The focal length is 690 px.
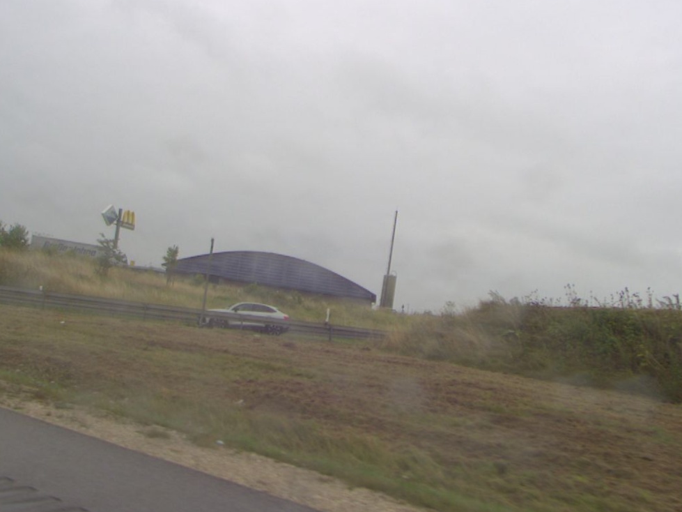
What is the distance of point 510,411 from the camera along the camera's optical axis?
41.7 ft

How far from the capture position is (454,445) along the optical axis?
923cm

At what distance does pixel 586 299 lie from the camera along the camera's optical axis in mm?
25515

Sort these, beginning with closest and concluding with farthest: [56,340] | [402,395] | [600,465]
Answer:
1. [600,465]
2. [402,395]
3. [56,340]

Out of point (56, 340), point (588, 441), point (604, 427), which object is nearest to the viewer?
point (588, 441)

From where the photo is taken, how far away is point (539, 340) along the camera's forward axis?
24.4 meters

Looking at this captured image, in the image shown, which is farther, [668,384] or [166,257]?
[166,257]

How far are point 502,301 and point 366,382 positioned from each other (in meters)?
13.7

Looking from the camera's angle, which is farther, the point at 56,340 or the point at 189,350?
the point at 189,350

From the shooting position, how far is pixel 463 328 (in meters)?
26.7

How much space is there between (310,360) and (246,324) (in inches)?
591

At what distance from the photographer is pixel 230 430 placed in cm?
942

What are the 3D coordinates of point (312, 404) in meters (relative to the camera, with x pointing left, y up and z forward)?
(0.46, -2.27, 10.79)

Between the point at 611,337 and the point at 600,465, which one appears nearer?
the point at 600,465

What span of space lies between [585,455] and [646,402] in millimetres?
11519

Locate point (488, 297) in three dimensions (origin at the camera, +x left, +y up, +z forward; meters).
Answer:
(-5.98, -1.66, 27.98)

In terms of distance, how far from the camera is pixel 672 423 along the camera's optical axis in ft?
44.4

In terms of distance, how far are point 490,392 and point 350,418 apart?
242 inches

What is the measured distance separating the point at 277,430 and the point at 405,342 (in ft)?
57.4

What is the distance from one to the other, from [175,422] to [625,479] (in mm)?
5625

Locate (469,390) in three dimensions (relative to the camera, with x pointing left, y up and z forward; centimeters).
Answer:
(-286, -290, 1522)

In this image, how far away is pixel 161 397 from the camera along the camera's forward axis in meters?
11.0

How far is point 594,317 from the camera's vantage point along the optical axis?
79.3ft
